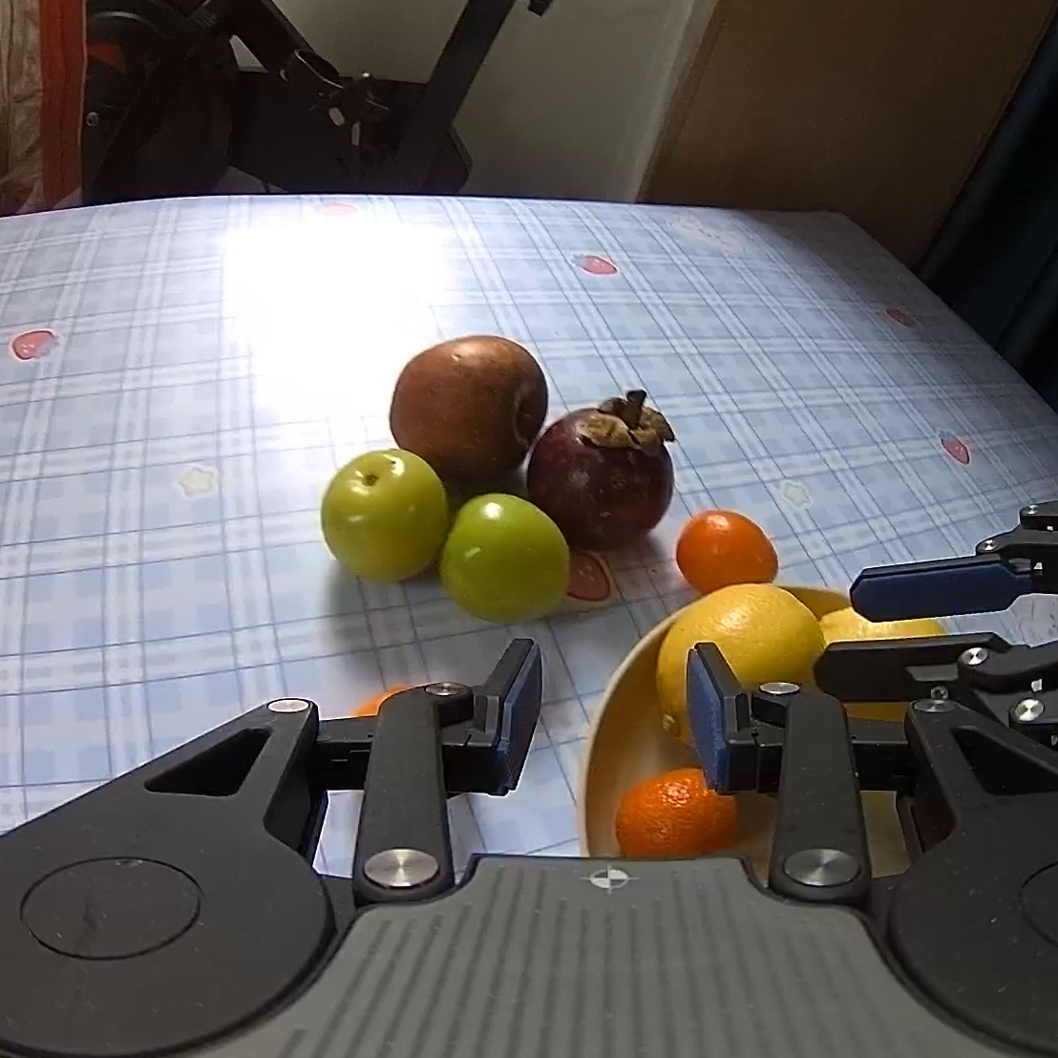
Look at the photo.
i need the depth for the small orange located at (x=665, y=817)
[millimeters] 182
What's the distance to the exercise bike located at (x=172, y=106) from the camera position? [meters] 0.771
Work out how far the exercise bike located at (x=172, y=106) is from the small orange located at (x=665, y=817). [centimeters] 110.9
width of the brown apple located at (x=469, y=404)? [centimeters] 6.1
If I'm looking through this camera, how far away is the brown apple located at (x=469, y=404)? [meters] 0.250
